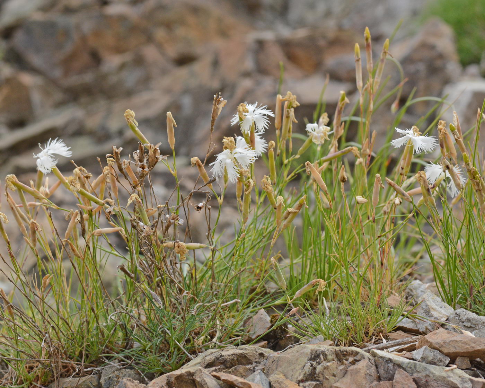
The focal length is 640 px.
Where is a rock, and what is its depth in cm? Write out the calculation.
Position in the image: (428, 62)
Opposite edges: (415, 113), (438, 18)
Size in the image = sqrt((438 - 415)^2 + (113 - 18)^2) = 98 px
Actual size: about 16.0 cm
Depth = focal length * actual size / size in the image = 640 * 16.0 / 98 = 104.5 cm
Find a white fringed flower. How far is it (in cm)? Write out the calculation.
Position in the image: (415, 140)
Opposite edges: (393, 140), (437, 145)
Size in the image = sqrt((437 - 393)^2 + (145 - 140)^2) = 44 px
Actual size: about 2.5 cm
Depth = focal length * actual size / size in the image = 640 * 2.5 / 44 = 36.4 cm
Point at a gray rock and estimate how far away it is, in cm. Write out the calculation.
Position in the image: (432, 311)
Opposite edges: (425, 333), (438, 296)
Size in the image = sqrt((438 - 425)^2 + (333 - 296)^2) = 39 px
Actual size: about 2.3 cm
Depth = focal length * actual size / size in the image = 640 * 2.3 / 39 = 37.7 cm
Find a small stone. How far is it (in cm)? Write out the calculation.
Position in the image: (430, 356)
Opposite edges: (411, 351), (449, 361)
Size in the image = sqrt((449 - 411)^2 + (361 - 351)^2) = 39 px
Actual size: about 2.1 cm
Depth = focal length * actual size / size in the image = 640 * 2.1 / 39 = 34.5 cm
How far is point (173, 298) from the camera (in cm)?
40.7
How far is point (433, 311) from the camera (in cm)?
38.3
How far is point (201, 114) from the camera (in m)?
1.41
